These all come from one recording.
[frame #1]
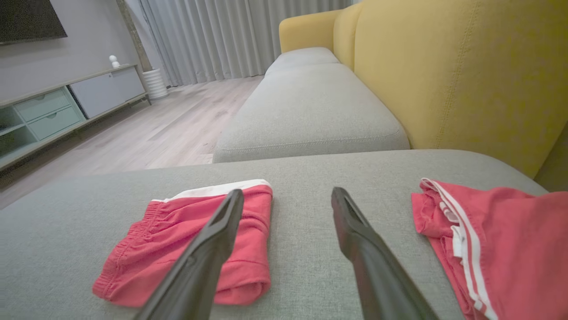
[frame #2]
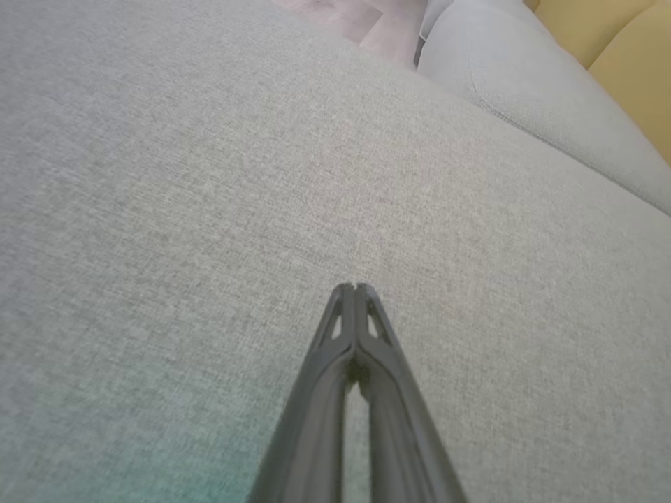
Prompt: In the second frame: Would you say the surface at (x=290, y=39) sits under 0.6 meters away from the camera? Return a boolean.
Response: True

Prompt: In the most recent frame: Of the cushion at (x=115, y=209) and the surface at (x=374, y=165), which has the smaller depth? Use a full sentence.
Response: In the comparison between the cushion at (x=115, y=209) and the surface at (x=374, y=165), the closer to the camera is the cushion at (x=115, y=209).

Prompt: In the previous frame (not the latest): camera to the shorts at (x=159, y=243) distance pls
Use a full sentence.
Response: The picture puts the shorts at (x=159, y=243) at a depth of 0.23 meters.

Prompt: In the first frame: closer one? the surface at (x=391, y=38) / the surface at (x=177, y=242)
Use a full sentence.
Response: Between the surface at (x=391, y=38) and the surface at (x=177, y=242), the one more in the foreground is the surface at (x=177, y=242).

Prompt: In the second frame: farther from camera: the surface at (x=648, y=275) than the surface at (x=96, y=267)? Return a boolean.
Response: True

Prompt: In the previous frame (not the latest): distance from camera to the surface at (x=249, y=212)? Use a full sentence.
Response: The range from the camera to the surface at (x=249, y=212) is 0.25 meters.

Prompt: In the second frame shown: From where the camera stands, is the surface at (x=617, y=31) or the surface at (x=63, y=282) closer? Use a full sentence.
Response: Comparing the surface at (x=617, y=31) with the surface at (x=63, y=282), the nearer to the camera is the surface at (x=63, y=282).

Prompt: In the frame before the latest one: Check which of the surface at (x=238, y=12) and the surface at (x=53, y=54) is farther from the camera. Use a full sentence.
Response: Between the surface at (x=238, y=12) and the surface at (x=53, y=54), the one lying at greater depth is the surface at (x=238, y=12).

